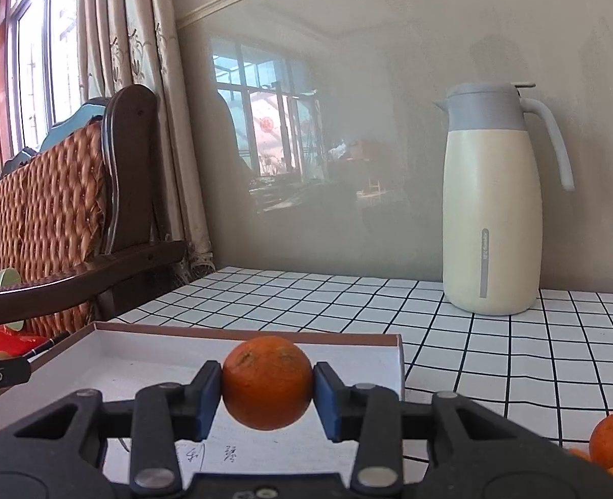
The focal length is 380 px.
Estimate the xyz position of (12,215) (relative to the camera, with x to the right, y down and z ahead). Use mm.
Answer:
(-922, -131, 934)

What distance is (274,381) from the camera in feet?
0.385

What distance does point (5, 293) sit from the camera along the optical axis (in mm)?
405

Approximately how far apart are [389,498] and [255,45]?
73.2 centimetres

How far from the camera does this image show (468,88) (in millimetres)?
379

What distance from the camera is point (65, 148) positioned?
28.53 inches

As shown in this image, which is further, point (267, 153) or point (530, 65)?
point (267, 153)

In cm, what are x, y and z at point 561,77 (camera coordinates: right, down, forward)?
(36.8, -25.0, 40.9)

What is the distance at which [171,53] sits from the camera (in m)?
0.678

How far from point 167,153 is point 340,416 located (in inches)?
29.13

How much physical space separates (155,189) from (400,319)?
565 millimetres

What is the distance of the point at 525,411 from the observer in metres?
0.242

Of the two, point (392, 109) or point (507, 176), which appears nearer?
point (507, 176)

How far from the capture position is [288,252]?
2.310ft

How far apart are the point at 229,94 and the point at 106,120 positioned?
246mm

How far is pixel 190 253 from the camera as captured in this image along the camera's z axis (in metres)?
0.765

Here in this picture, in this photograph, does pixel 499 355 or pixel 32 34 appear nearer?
pixel 499 355
